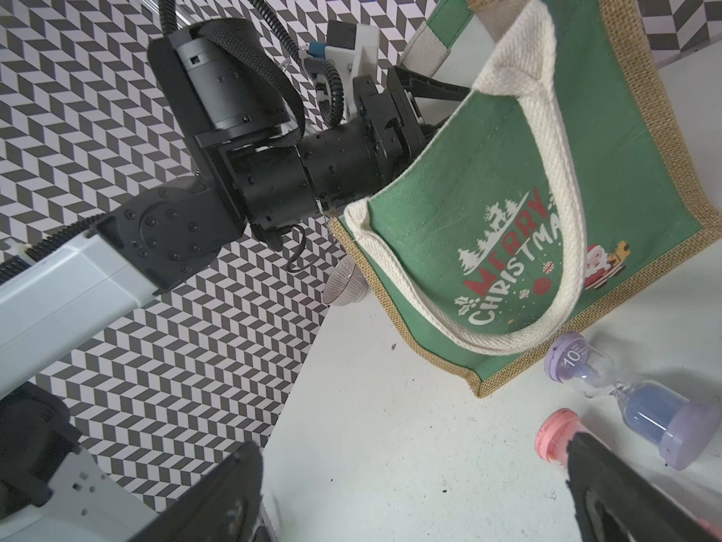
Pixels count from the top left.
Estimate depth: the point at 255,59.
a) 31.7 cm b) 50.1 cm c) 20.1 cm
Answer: c) 20.1 cm
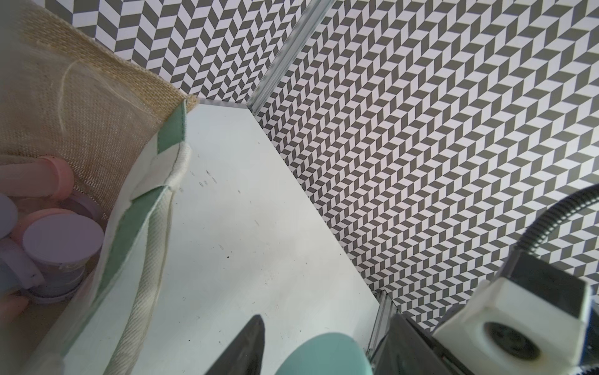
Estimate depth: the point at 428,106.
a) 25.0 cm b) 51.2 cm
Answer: b) 51.2 cm
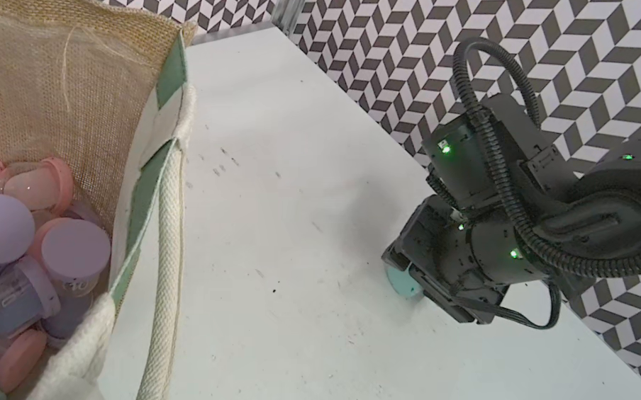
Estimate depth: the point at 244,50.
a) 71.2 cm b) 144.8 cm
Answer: a) 71.2 cm
